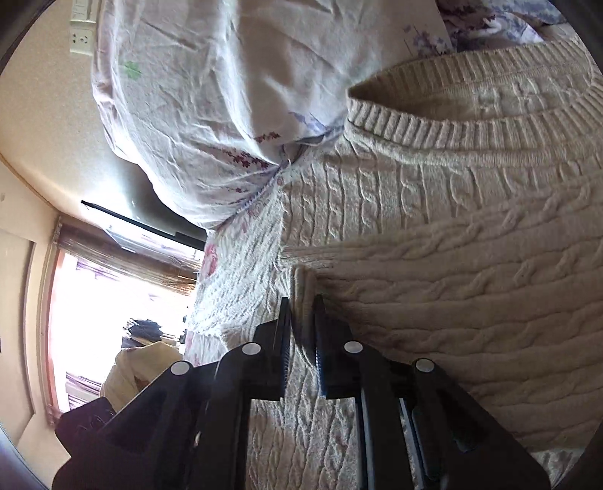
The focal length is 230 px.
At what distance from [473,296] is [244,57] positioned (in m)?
0.18

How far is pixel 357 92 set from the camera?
0.12m

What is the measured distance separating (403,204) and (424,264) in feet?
0.12

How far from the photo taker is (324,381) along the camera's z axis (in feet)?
0.21

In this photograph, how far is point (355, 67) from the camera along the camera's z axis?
10.8cm

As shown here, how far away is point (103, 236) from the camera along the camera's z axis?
2229 millimetres

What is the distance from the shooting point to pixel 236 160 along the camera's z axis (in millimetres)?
228

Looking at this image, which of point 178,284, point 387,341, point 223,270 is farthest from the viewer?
point 178,284

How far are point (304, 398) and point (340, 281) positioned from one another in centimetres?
7.4

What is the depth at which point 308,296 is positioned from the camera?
116 mm

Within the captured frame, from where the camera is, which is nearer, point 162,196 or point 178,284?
point 162,196

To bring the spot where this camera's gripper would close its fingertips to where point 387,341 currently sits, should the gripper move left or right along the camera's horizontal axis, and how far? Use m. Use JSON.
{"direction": "right", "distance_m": 0.039}

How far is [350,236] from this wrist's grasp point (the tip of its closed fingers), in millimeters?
52

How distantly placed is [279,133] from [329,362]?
179mm

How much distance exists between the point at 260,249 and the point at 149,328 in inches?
164.27

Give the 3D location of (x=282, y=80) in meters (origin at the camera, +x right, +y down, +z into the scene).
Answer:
(-0.012, -0.109, 0.126)

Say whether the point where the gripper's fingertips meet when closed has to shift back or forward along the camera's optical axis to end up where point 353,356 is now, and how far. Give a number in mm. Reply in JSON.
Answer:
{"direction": "back", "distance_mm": 58}

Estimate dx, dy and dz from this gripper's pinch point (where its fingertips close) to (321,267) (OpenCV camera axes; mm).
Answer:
(12, -22, 20)

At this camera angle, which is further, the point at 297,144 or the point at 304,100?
the point at 297,144

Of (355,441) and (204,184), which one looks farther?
(204,184)

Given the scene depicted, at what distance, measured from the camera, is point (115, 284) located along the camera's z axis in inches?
110.57

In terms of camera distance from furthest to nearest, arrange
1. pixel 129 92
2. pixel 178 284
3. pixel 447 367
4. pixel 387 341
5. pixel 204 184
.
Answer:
pixel 178 284, pixel 204 184, pixel 129 92, pixel 387 341, pixel 447 367

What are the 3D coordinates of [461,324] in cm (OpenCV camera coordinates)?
(6.2, 3.1, 7.1)

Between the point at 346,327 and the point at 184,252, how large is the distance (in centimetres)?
240.8

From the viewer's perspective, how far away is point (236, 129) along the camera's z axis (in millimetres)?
181

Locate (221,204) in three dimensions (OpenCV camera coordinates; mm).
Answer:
(-112, -57, 310)

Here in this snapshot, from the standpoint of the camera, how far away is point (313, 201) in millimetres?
180
